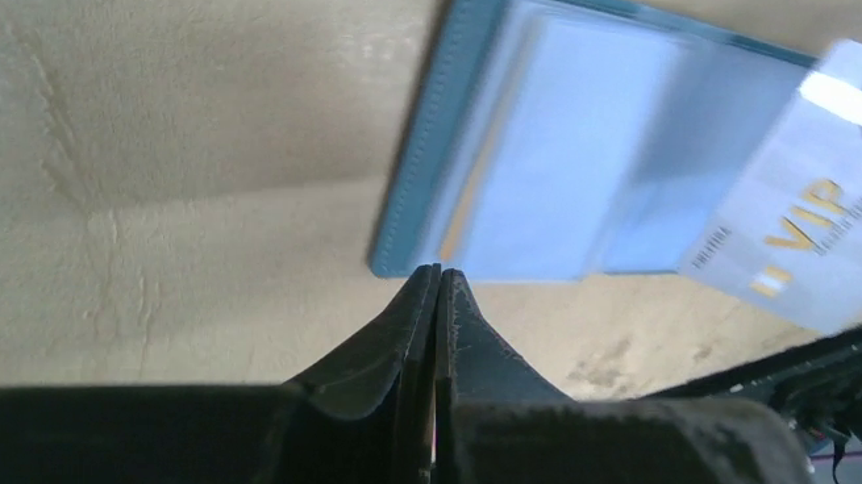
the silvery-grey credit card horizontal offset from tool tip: 11.2 centimeters to the right.
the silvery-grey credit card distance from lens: 15.5 centimeters.
